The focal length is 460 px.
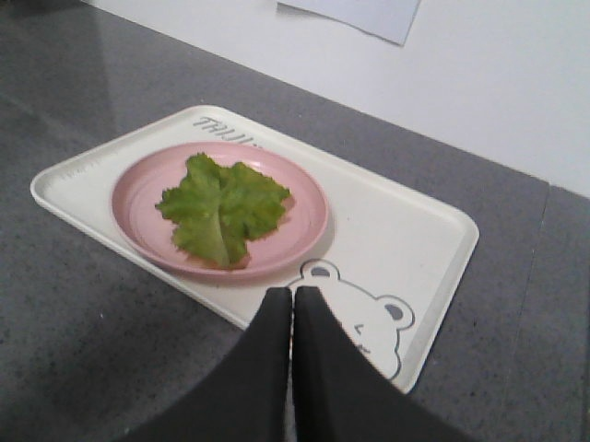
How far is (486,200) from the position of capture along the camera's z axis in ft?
1.816

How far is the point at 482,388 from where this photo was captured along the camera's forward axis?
33.8cm

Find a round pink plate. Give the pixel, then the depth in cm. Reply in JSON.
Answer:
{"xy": [139, 197], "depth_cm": 43.4}

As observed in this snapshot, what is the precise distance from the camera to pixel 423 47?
0.612 metres

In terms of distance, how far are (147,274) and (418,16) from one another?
0.469 meters

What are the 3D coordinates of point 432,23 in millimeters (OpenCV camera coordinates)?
(178, -234, 594)

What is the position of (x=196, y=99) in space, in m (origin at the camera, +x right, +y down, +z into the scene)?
(-0.136, -0.147, 0.639)

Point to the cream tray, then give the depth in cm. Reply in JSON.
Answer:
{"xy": [406, 226], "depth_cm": 48.2}

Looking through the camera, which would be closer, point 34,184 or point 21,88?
point 34,184

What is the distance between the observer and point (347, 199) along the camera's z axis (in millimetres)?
503

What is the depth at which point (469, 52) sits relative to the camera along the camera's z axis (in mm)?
589

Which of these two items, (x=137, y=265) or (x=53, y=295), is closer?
(x=53, y=295)

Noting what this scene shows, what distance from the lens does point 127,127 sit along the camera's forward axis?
1.801 ft

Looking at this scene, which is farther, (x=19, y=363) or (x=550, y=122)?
(x=550, y=122)

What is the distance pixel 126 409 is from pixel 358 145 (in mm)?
430

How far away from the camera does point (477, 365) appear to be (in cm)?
35.3

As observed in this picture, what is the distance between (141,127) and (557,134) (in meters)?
0.517

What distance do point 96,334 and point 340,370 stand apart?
0.290 meters

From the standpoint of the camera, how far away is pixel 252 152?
1.647 ft
